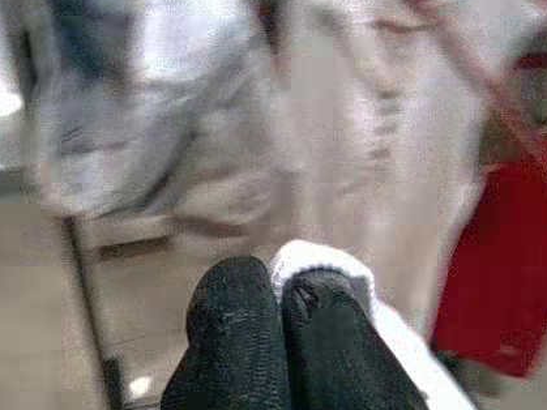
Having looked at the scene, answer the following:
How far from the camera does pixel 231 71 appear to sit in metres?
0.495

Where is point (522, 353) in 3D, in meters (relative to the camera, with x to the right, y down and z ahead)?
(0.399, 0.239, 0.872)

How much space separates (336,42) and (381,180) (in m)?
0.188

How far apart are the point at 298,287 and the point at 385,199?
67.3cm

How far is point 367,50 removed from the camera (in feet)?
2.129

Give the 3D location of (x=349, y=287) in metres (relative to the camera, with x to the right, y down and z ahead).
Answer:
(0.012, 0.014, 0.087)

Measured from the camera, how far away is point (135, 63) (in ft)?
1.556

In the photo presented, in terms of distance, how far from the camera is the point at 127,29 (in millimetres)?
468

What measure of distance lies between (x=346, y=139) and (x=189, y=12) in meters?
0.288

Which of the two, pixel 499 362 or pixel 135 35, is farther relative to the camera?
pixel 499 362

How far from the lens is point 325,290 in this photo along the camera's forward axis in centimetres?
8.2

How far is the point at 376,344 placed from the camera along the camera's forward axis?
0.232 feet

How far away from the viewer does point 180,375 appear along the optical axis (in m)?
0.066

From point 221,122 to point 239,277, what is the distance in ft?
1.486

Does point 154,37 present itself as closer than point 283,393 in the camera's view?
No

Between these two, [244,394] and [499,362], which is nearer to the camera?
[244,394]

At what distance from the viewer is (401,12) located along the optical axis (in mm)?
608

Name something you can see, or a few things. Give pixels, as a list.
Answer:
- white garment (437, 404)
